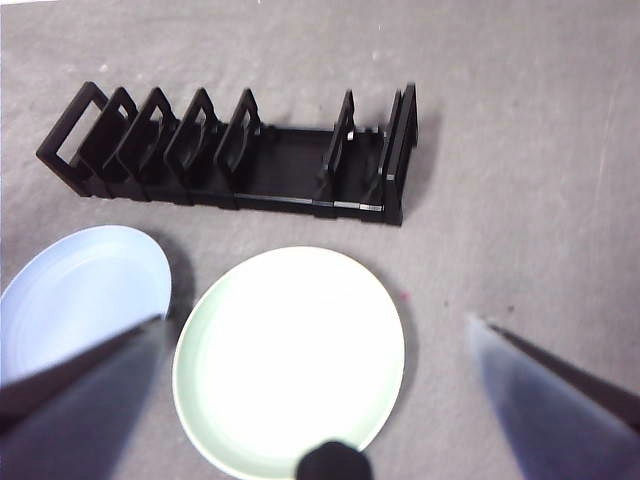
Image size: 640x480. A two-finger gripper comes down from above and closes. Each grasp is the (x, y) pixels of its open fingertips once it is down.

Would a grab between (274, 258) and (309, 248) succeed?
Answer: No

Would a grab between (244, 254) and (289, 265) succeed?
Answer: No

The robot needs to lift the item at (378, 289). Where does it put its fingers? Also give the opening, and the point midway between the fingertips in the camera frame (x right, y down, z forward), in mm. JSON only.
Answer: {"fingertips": [[286, 243], [286, 266]], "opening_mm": 26, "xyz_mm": [-42, 17, 455]}

